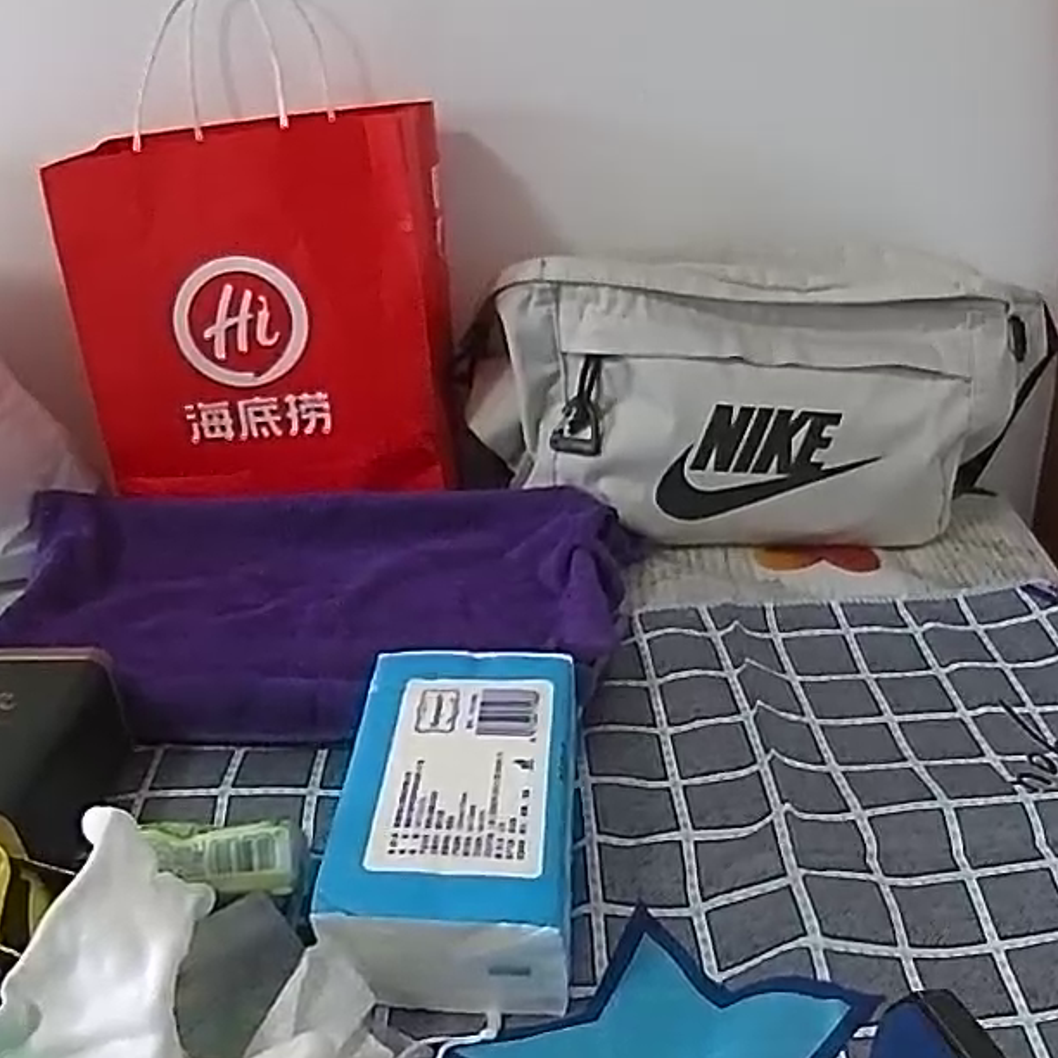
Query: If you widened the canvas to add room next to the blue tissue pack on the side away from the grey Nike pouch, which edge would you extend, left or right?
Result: Left
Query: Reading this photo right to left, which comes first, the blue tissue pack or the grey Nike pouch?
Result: The grey Nike pouch
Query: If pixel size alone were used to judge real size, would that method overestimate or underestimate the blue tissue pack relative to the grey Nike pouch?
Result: Overestimate
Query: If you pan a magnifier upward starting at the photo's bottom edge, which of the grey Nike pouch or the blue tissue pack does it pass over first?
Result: The blue tissue pack
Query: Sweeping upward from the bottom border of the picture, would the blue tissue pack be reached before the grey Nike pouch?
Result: Yes
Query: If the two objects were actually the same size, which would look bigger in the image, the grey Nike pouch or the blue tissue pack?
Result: The blue tissue pack
